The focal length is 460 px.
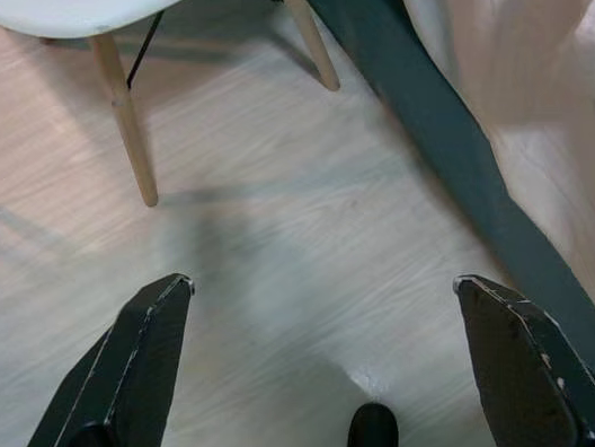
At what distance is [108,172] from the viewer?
2.518ft

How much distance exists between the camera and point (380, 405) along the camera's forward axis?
0.620 metres

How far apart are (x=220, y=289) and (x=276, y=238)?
0.374 feet

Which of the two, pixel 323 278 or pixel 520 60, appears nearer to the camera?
pixel 520 60

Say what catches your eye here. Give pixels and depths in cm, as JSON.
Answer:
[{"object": "pale wood floor", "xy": [269, 256], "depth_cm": 69.9}]

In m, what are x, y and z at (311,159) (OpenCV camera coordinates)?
(0.023, -0.104, 0.756)

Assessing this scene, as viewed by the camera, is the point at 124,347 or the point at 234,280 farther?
the point at 234,280

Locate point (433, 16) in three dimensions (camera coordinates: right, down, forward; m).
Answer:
(0.145, -0.221, 0.495)

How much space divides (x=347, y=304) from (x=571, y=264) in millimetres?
308

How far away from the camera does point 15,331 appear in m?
0.677

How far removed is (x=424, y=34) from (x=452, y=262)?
33.0 centimetres

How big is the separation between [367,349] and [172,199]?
0.382 meters

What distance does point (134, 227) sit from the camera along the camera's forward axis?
2.388 feet

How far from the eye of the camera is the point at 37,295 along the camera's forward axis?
69.5 centimetres

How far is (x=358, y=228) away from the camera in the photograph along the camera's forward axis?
2.325 ft

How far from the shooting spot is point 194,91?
0.816 m

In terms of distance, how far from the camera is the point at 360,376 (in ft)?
2.095

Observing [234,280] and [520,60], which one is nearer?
[520,60]
